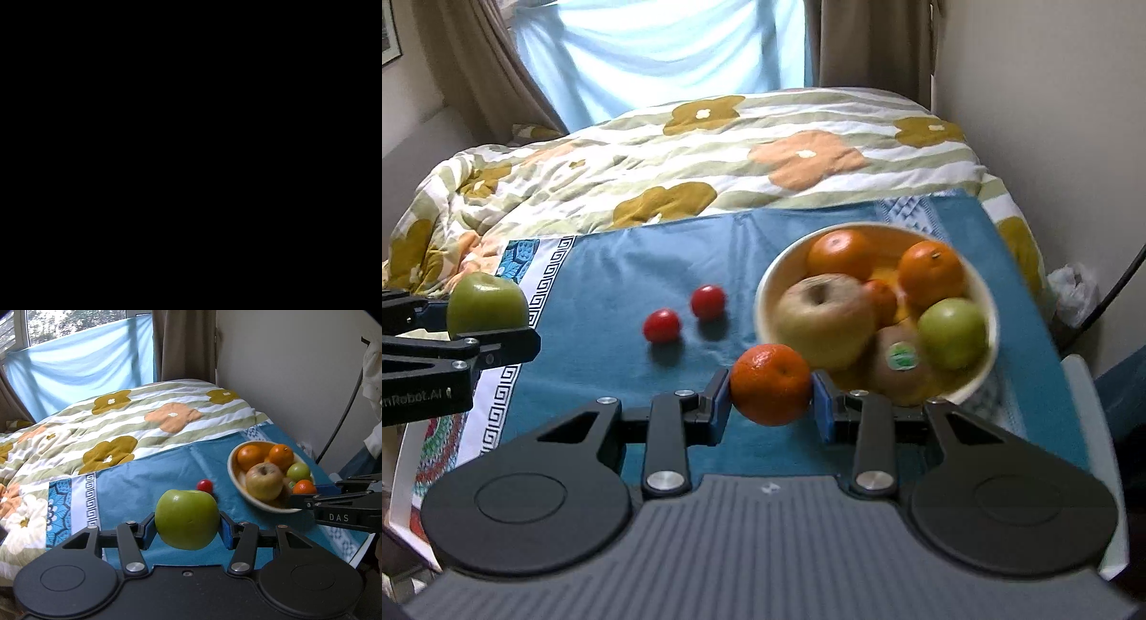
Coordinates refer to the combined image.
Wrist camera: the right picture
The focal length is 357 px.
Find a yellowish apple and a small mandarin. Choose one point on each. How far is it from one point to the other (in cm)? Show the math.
Yellowish apple: pixel (822, 319), depth ≈ 23.2 cm
Small mandarin: pixel (771, 384), depth ≈ 12.5 cm
Gap in the image plane ≈ 3.7 cm
Depth gap = 23.2 − 12.5 = 10.7 cm
Distance = √(gap in the image plane² + depth gap²) = √(3.7² + 10.7²) = 11.3 cm
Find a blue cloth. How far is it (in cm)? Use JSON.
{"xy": [611, 286], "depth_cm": 36.5}
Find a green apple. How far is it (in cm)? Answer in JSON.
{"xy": [952, 331], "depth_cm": 23.0}
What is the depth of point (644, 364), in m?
0.297
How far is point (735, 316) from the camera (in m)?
0.320
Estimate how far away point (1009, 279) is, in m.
0.306
